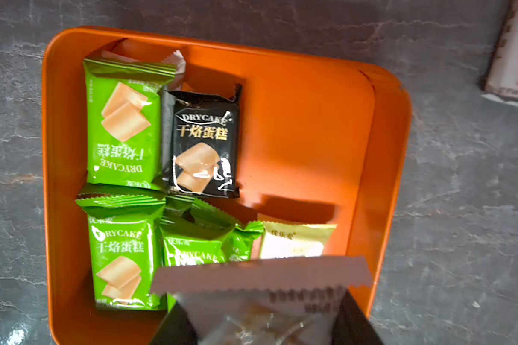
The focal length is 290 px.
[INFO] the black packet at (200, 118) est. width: 48 mm
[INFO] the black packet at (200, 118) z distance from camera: 182 mm
